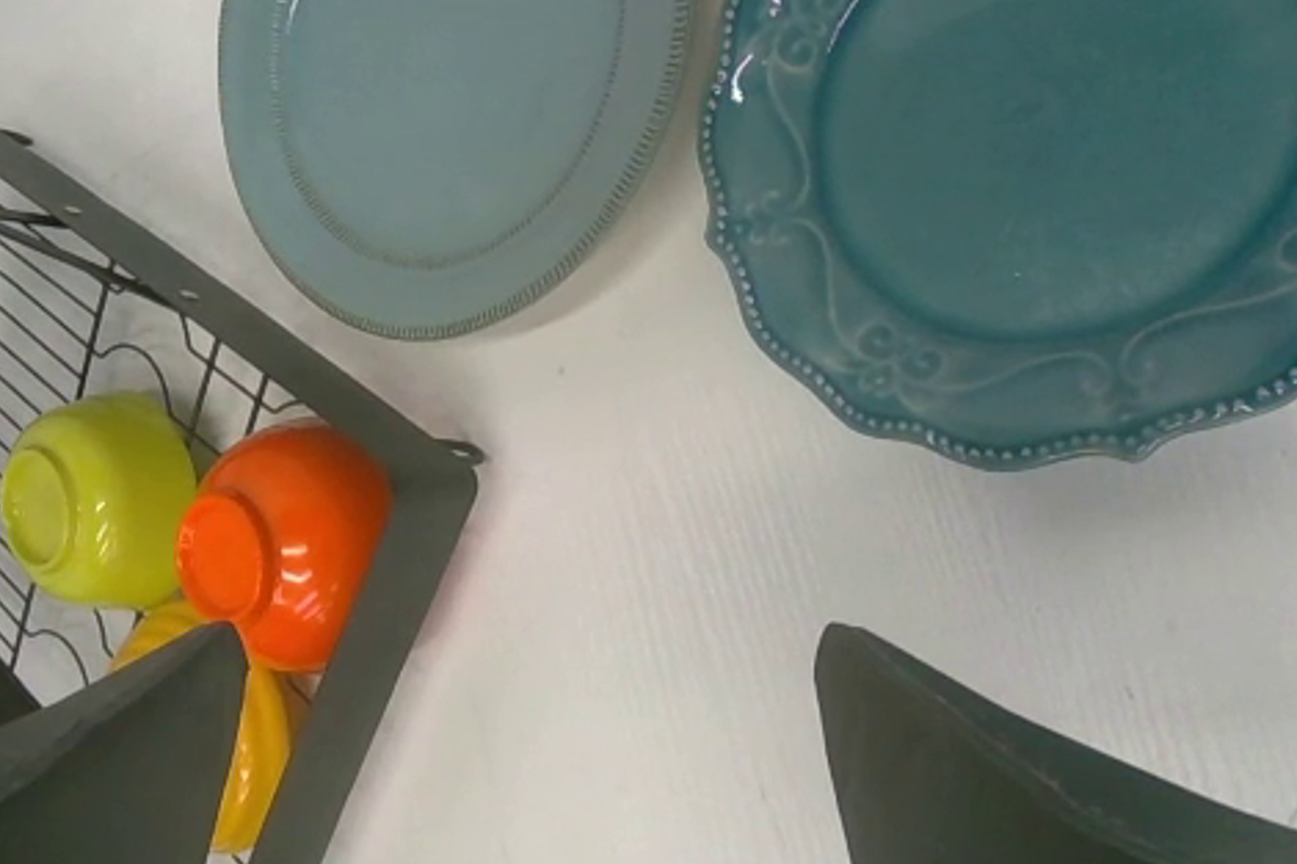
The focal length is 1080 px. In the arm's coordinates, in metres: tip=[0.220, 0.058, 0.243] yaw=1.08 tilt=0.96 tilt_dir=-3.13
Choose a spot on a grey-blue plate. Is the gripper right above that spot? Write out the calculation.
Grey-blue plate: at (456, 15)
Spot straight below the gripper: (943, 521)
Gap right in the picture: about -0.171 m
Gap up in the picture: about 0.184 m
Picture right, in the arm's axes = (cos(yaw), sin(yaw)) = (cos(1.08), sin(1.08)) = (0.471, 0.882)
Picture up, in the arm's axes = (-sin(yaw), cos(yaw)) = (-0.882, 0.471)
Move = gap right * picture right + gap up * picture up = -0.171 * (0.471, 0.882) + 0.184 * (-0.882, 0.471) = (-0.243, -0.064) m
Target = tip + move = (0.220, 0.058) + (-0.243, -0.064) = (-0.023, -0.006) m
Distance to move = sqrt((-0.243)^2 + (-0.064)^2) = 0.251 m
Lined up (within 0.02 m)? 0.251 >= 0.02, so no
